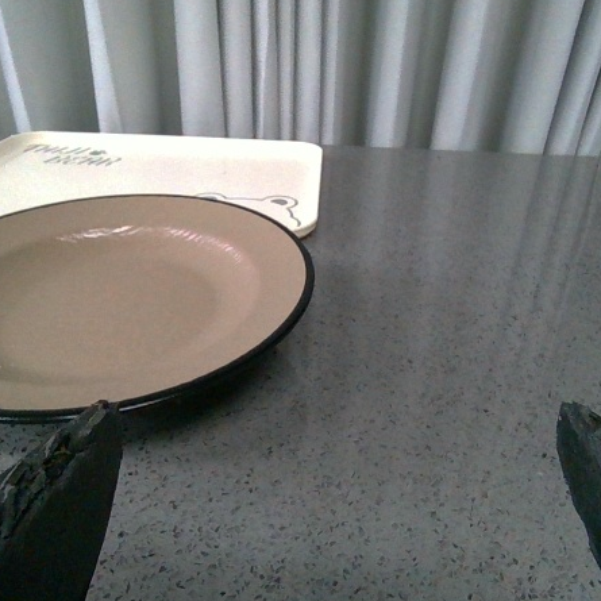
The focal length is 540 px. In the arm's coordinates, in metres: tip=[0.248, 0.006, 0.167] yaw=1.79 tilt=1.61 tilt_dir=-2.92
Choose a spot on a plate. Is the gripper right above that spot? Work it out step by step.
Plate: pixel (123, 300)
Spot straight below the gripper: below the image
Gap right in the image ≈ -0.106 m
Gap up in the image ≈ 0.204 m
Image right, in the arm's axes = (cos(yaw), sin(yaw)) = (cos(1.79), sin(1.79)) = (-0.217, 0.976)
Image up, in the arm's axes = (-sin(yaw), cos(yaw)) = (-0.976, -0.217)
Move = gap right × image right + gap up × image up = -0.106 × (-0.217, 0.976) + 0.204 × (-0.976, -0.217) = (-0.176, -0.148) m
Goal = tip + move = (0.248, 0.006) + (-0.176, -0.148) = (0.072, -0.142) m
Length of the move = √((-0.176)² + (-0.148)²) = 0.230 m
Lined up (within 0.02 m)? 0.230 ≥ 0.02, so no
